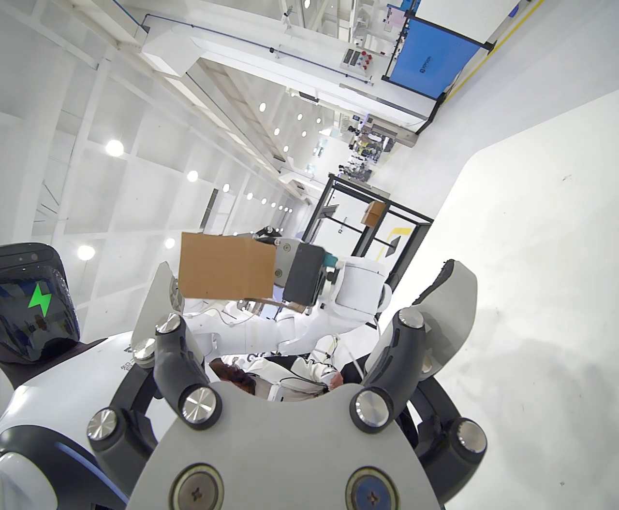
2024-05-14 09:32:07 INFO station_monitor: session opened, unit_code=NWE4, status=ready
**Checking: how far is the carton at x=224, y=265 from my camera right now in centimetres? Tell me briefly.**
Looks like 28 cm.

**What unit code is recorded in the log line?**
The recorded unit code is NWE4.

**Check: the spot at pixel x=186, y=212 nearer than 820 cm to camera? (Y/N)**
Y

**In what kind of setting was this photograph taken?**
A large indoor industrial or laboratory space

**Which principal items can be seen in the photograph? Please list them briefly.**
Gripper fingers, brown box, dark screen, blue panel, ceiling lights

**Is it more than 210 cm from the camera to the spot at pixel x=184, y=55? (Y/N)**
Y

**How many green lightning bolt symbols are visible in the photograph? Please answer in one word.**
One

